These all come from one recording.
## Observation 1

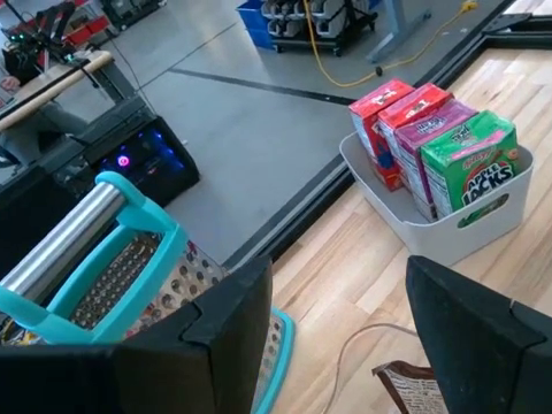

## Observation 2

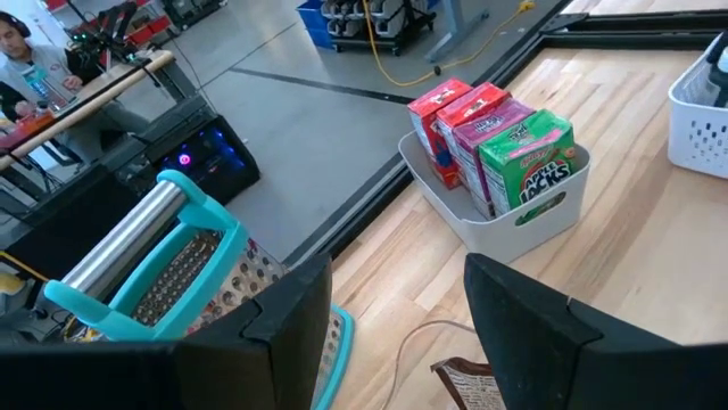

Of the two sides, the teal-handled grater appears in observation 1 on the left.
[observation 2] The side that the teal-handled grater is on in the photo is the left.
